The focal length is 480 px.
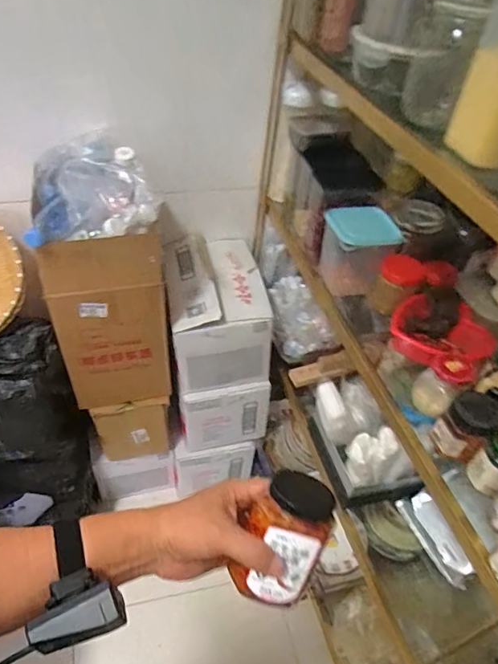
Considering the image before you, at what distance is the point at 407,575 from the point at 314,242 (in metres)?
0.867

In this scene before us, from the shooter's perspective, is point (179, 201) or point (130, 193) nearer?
point (130, 193)

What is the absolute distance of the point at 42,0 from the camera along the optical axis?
0.989 metres

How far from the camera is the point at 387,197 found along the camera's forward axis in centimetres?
104.6

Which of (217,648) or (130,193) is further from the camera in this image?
(217,648)

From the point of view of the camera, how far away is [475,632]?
3.594ft

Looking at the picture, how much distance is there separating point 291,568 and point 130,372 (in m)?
0.861

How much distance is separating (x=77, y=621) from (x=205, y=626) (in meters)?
1.006

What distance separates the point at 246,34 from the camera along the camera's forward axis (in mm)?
1137

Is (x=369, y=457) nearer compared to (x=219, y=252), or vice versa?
(x=369, y=457)

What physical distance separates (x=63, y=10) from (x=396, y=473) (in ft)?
3.923

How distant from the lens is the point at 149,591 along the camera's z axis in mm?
1311

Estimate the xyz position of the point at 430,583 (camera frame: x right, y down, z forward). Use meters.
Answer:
(0.446, 0.618, 1.174)

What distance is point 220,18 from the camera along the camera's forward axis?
1.088 meters

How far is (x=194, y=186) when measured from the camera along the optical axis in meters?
1.335

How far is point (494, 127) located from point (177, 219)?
0.908 meters

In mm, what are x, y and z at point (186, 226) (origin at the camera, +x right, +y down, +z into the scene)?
(-181, -302, 1393)

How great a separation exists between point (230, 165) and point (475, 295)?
0.697 metres

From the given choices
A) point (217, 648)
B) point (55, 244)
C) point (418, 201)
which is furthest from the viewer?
point (217, 648)

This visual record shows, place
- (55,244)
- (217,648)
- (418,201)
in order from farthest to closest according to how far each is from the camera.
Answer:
(217,648)
(418,201)
(55,244)

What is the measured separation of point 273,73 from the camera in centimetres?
110.6

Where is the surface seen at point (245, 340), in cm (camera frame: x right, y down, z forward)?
(-1.0, 2.3, 120.0)

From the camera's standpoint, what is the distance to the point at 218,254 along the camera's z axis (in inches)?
54.24
